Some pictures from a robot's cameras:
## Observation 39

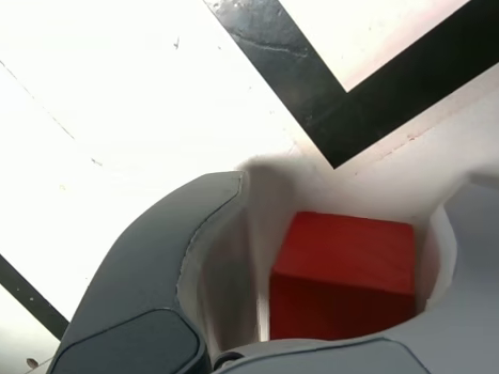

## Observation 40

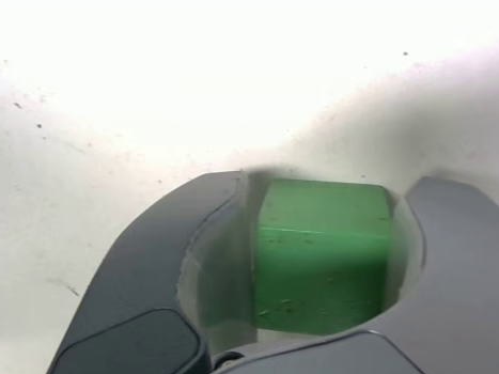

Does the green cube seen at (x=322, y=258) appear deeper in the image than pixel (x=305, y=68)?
no
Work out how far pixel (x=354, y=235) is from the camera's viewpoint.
about 11.8 cm
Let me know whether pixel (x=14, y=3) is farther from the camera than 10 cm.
yes
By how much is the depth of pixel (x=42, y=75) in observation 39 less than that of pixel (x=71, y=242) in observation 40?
2.8 cm
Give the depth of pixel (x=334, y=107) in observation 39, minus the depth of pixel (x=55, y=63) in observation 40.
-2.4 cm
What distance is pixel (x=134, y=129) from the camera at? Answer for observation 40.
about 16.2 cm
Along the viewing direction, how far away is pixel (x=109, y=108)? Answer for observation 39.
about 15.9 cm
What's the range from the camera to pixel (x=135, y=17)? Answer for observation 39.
about 14.2 cm
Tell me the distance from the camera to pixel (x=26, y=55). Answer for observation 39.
about 16.1 cm
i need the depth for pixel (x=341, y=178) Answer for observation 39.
about 14.3 cm
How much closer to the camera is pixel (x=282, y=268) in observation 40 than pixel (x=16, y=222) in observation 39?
7.7 cm
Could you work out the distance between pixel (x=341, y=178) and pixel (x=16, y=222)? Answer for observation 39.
about 15.8 cm
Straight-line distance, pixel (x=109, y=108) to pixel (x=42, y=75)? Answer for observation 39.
about 3.0 cm
